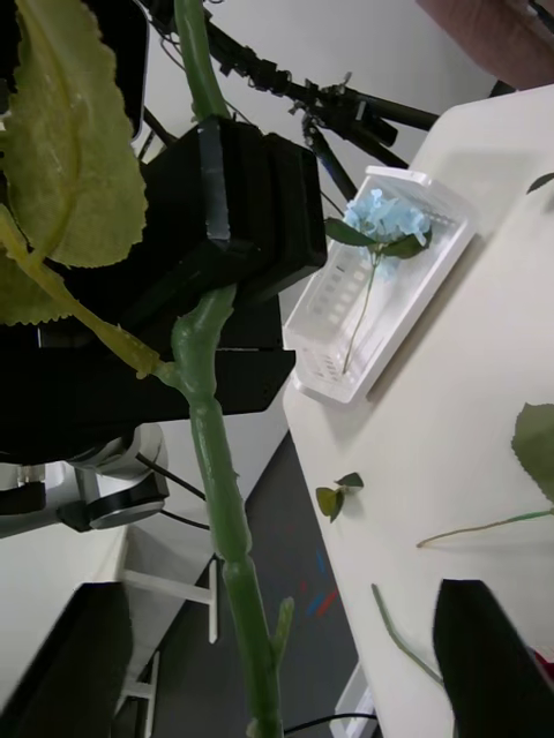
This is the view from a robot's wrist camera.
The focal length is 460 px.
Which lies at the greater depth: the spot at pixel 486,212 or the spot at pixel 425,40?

spot at pixel 425,40

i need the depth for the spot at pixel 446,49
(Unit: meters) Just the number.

2.15

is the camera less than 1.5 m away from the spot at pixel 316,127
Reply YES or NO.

YES.

